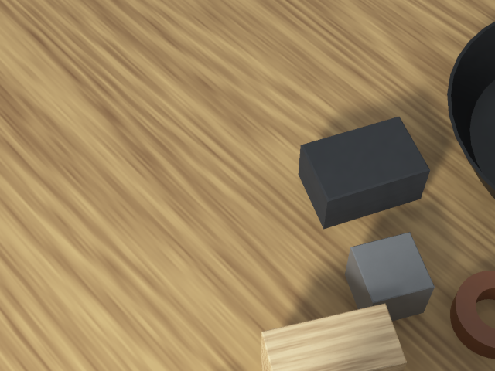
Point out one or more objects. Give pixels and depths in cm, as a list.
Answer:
- block (390, 276): 54.2 cm

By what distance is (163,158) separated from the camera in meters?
0.652

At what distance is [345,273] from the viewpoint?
0.589 metres

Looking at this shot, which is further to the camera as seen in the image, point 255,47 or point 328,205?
point 255,47

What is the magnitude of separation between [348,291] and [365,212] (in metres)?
0.067

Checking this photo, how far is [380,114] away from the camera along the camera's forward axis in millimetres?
675

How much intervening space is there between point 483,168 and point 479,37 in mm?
113

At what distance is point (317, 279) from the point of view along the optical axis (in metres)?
0.591

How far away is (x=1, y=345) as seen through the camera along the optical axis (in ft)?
1.853

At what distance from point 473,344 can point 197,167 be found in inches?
10.00

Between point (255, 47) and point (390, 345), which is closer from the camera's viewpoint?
point (390, 345)

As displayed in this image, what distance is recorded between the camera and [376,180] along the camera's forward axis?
23.10 inches

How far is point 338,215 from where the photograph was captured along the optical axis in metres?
0.602

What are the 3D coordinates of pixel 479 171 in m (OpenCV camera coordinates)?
(0.172, -0.010, 0.588)

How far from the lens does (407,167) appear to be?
1.945 feet

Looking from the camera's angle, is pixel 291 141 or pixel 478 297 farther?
pixel 291 141

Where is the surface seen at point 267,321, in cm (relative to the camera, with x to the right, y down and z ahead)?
(1.5, 9.9, 57.3)

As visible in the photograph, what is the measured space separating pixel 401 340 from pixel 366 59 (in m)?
0.267
